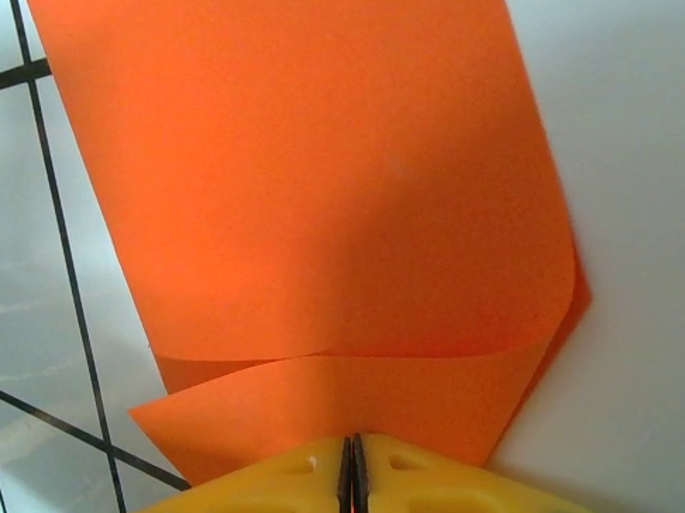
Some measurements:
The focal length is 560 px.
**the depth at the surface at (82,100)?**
The depth is 12.0 centimetres.

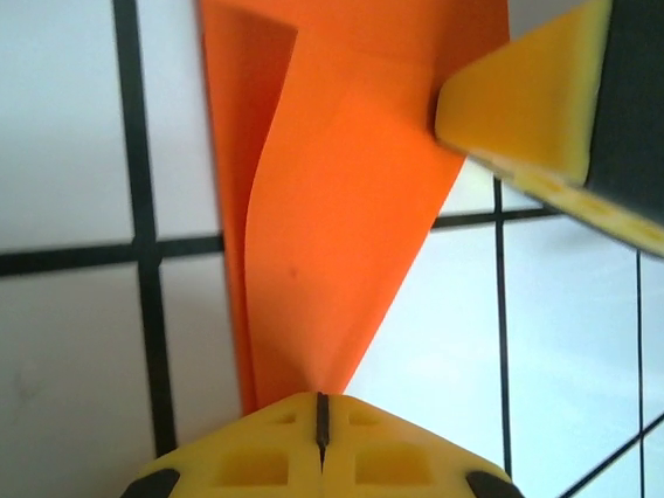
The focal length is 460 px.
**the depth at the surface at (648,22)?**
The depth is 8.4 centimetres.

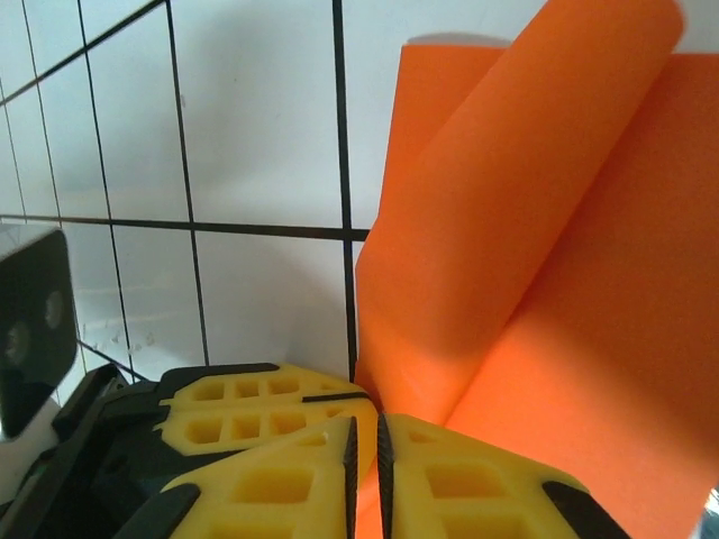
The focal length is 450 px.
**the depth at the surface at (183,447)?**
The depth is 11.8 centimetres.

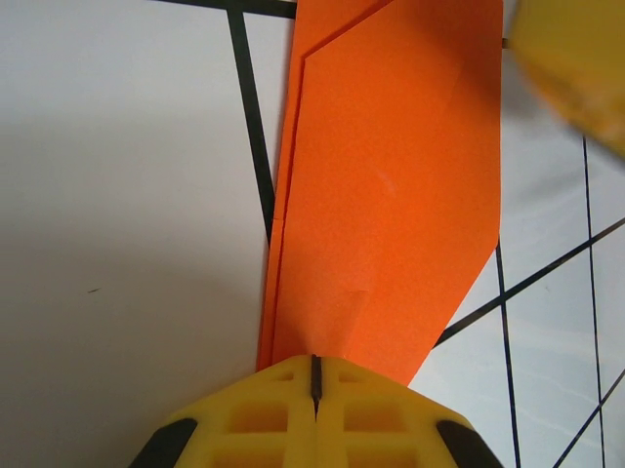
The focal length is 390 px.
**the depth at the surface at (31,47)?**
The depth is 6.2 centimetres.

